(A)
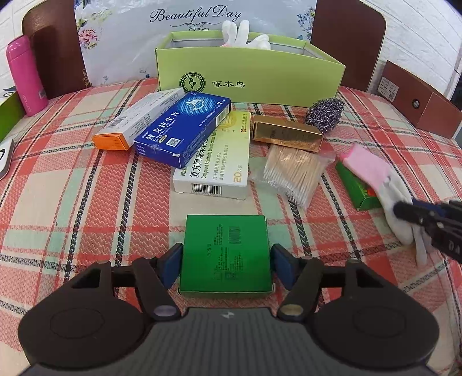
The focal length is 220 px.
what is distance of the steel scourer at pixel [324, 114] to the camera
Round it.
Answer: 25cm
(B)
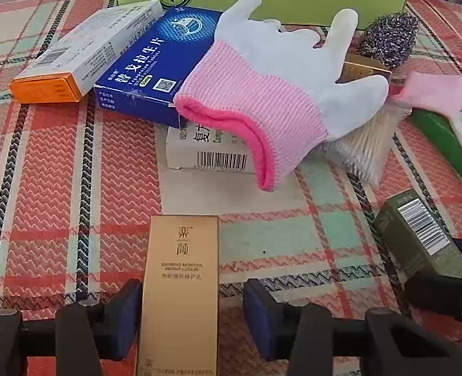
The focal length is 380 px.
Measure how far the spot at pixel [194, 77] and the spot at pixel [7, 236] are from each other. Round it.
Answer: 13cm
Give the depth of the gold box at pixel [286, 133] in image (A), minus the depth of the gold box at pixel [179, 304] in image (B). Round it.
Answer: 9cm
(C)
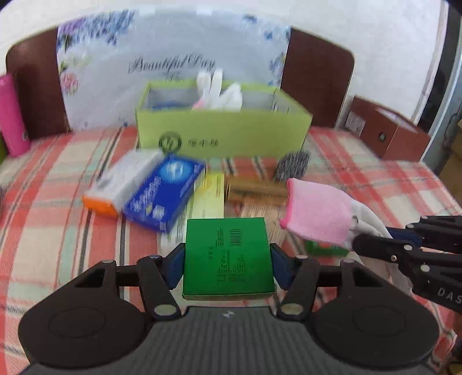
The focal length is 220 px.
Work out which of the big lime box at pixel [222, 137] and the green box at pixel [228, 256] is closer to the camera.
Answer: The green box
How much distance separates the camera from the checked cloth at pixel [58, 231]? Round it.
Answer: 21cm
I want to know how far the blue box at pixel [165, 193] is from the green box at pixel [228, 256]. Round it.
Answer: 13cm
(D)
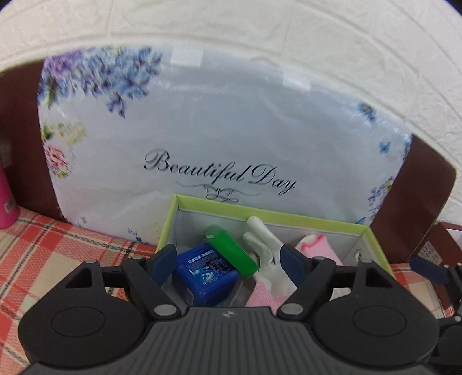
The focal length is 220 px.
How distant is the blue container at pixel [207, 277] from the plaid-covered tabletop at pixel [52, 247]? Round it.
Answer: 24cm
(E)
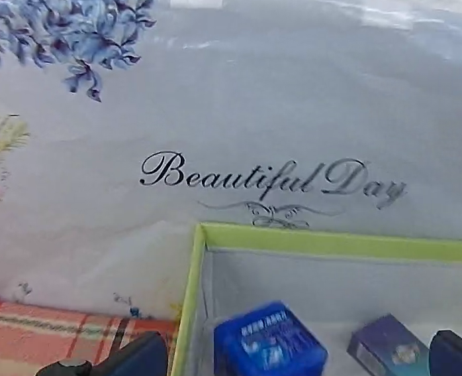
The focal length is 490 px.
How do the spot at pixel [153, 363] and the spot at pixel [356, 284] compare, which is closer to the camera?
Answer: The spot at pixel [153, 363]
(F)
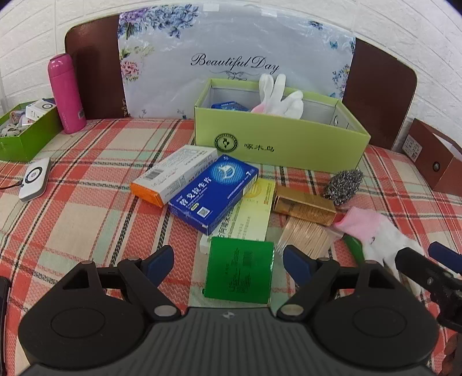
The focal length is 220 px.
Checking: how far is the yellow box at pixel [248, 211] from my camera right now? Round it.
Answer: 25cm
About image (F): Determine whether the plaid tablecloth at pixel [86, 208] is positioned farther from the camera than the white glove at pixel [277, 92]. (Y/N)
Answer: N
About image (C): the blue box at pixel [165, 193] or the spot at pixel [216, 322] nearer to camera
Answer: The spot at pixel [216, 322]
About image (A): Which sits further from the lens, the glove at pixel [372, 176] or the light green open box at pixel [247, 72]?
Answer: The light green open box
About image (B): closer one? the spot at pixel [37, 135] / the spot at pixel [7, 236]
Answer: The spot at pixel [7, 236]
